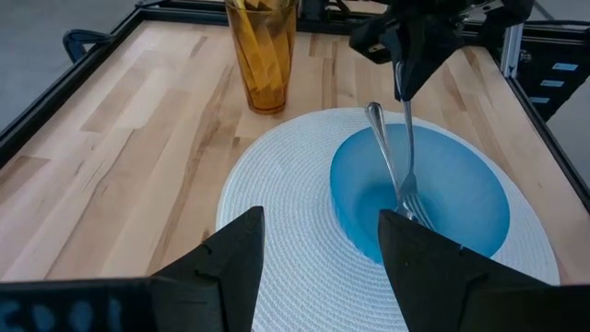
which way to nudge the arm for the fork at column 411, row 173, left or right
a: right
b: left
a: right
If we only count the gripper's forward direction, how far is the fork at column 411, row 173 from the fingertips?
a: 246 mm
b: 120 mm
a: 246 mm
